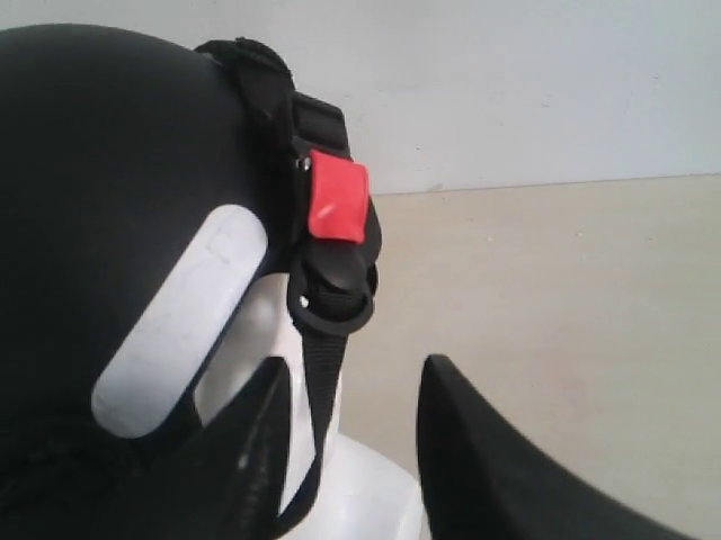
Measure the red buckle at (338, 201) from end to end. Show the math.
Real size ≈ 2.4 cm
Edges: (337, 239), (340, 158)
Apparent size = √((340 − 337)² + (239 − 158)²) = 81 px
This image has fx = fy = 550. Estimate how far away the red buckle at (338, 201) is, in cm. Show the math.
Depth = focal length × real size / apparent size = 550 × 2.4 / 81 = 16.3 cm
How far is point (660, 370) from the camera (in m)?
0.47
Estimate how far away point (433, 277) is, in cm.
61.3
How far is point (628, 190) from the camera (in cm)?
63.0
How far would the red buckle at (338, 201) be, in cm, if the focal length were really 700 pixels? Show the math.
Depth = focal length × real size / apparent size = 700 × 2.4 / 81 = 20.7 cm
